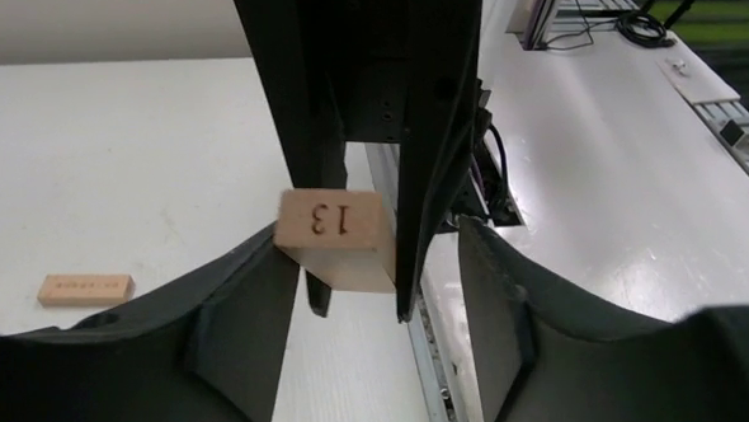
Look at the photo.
Q: After giving the photo a quarter turn to the left, is the gripper below or above the small tan block at <64, 290>?
A. below B. above
A: B
Q: Compared with the numbered tan block at <334, 230>, which side edge of the frame is the small tan block at <64, 290> farther from, right or left?
A. right B. left
A: A
